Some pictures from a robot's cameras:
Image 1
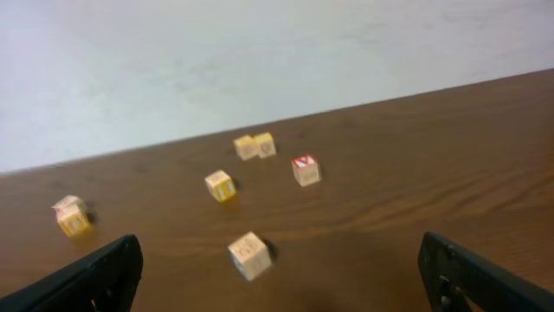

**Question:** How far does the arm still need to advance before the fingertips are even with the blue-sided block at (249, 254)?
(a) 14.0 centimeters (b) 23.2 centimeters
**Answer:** a

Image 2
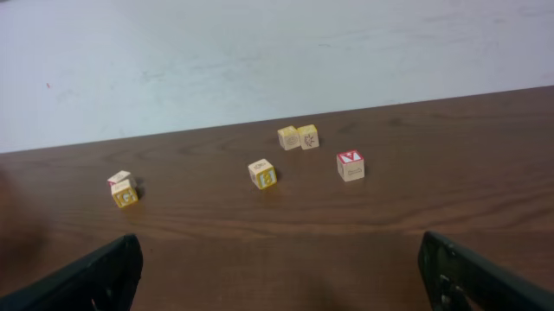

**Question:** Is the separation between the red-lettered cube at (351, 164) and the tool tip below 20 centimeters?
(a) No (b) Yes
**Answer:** a

